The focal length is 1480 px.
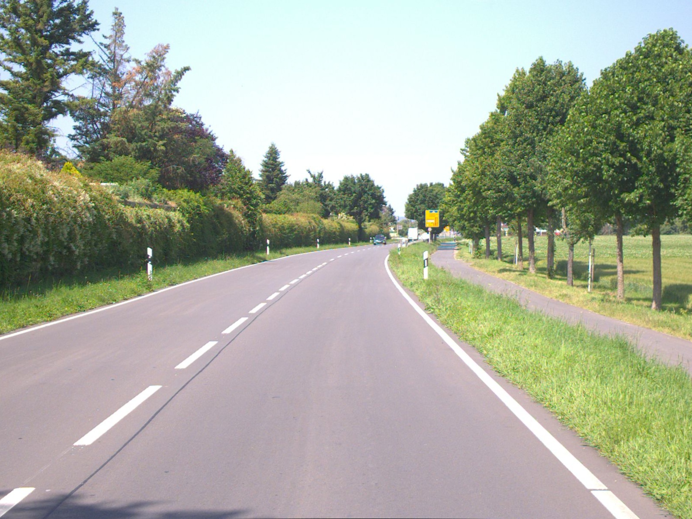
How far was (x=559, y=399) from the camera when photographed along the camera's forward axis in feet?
42.8

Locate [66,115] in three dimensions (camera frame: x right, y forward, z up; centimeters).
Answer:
(-1318, 6994, 676)

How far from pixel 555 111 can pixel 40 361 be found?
196ft

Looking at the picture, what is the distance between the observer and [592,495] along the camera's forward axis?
879 centimetres

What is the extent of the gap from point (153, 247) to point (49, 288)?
62.2 feet

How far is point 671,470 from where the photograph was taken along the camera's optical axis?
8965 millimetres

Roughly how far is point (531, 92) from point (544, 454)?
66.8 meters

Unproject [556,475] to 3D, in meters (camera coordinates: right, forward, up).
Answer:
(1.33, 9.34, -1.36)

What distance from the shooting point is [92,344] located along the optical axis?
20146 mm

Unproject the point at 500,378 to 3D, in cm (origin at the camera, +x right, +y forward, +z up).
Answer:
(163, 1567, -125)

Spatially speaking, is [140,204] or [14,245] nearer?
[14,245]

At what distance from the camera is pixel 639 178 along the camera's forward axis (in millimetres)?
44809

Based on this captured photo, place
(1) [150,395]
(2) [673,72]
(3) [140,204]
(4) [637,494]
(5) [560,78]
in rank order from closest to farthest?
(4) [637,494] < (1) [150,395] < (2) [673,72] < (3) [140,204] < (5) [560,78]

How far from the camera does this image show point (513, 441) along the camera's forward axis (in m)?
11.0

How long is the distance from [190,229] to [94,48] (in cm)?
1605

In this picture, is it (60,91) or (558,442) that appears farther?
(60,91)

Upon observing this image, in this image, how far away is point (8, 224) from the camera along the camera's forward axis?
3204 centimetres

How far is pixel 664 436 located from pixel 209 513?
331 centimetres

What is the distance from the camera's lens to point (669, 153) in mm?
43162

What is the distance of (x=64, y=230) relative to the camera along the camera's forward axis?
37.3 m

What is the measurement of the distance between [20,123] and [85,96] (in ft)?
15.6

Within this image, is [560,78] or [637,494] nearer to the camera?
[637,494]

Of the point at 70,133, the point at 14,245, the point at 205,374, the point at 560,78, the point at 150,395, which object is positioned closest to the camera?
the point at 150,395
